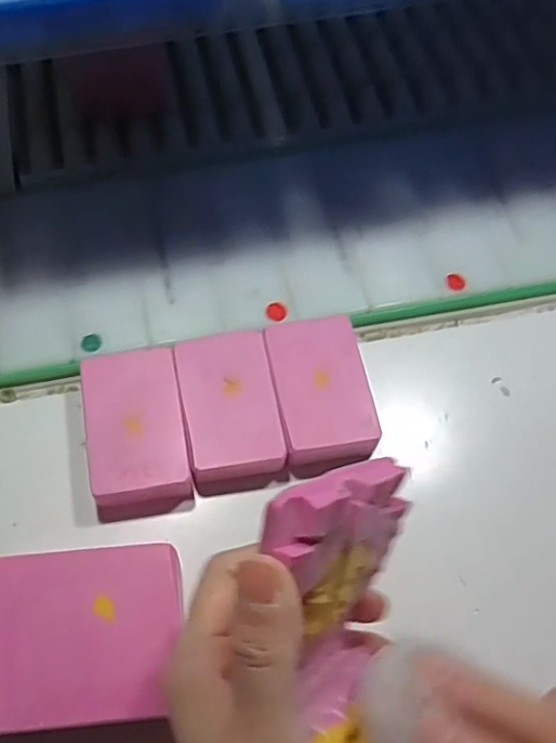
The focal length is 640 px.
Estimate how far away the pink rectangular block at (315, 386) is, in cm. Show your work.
Opposite edges: (310, 319), (338, 466)
Physical size: about 7.1 cm
Apparent size = sqrt((338 - 310)^2 + (466 - 319)^2) = 150 px
Depth = focal length * physical size / apparent size = 640 * 7.1 / 150 = 30.3 cm
